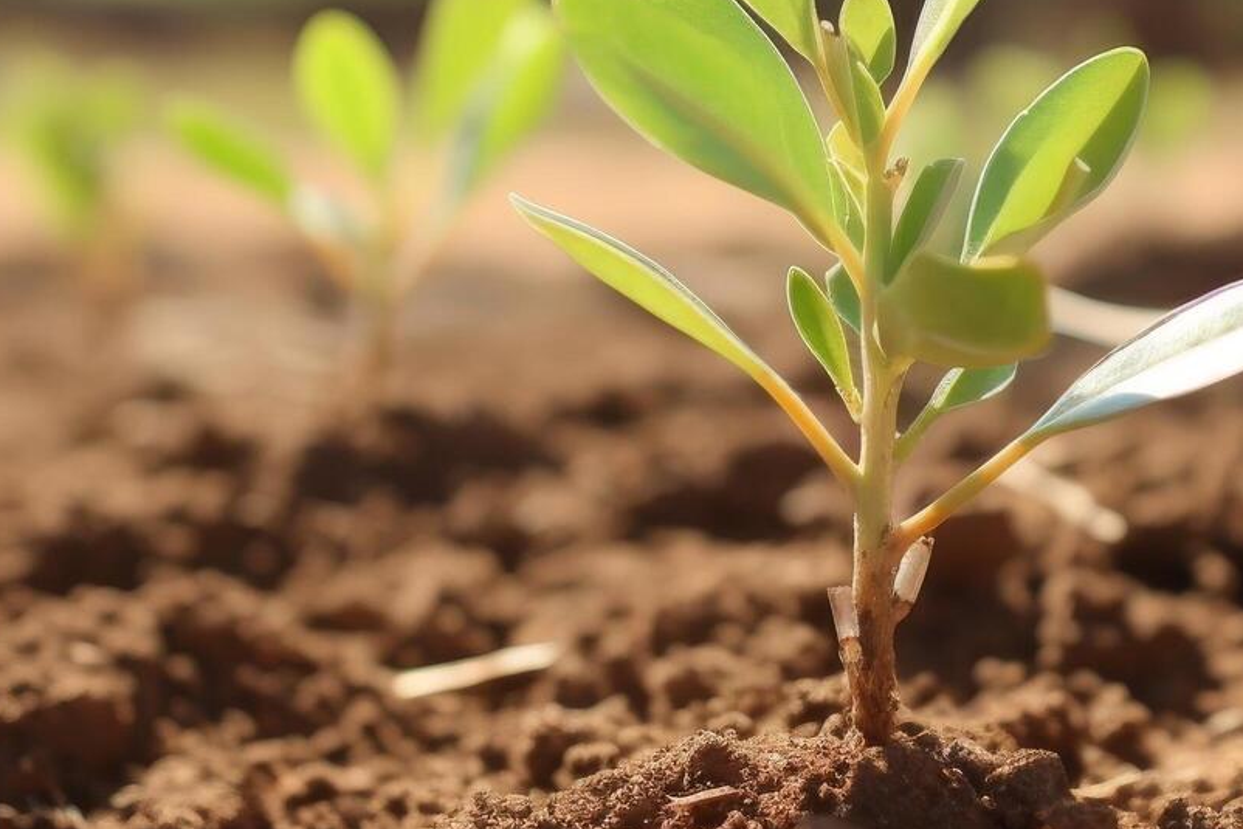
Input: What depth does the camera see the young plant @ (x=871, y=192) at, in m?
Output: Its depth is about 0.313 meters.
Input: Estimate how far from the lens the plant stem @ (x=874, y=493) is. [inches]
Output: The camera is 12.6 inches from the plant stem @ (x=874, y=493).
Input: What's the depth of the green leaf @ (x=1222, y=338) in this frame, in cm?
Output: Estimated at 30.6 centimeters.
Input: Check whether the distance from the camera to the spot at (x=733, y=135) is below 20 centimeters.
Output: no
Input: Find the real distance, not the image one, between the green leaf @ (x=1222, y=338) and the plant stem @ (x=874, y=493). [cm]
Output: Approximately 5.7 centimeters.
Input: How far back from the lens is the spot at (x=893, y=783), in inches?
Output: Its depth is about 12.1 inches.
